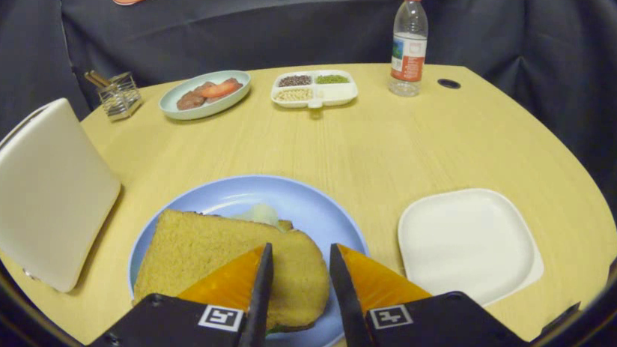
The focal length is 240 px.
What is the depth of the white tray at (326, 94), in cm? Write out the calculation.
Real size: about 16.5 cm
Edges: (271, 92), (357, 86)
Size in the image = sqrt((357 - 271)^2 + (92 - 86)^2) = 86 px
Depth = focal length * real size / size in the image = 240 * 16.5 / 86 = 46.0 cm
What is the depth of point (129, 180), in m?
0.279
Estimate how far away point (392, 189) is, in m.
0.250
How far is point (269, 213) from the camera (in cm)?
20.8
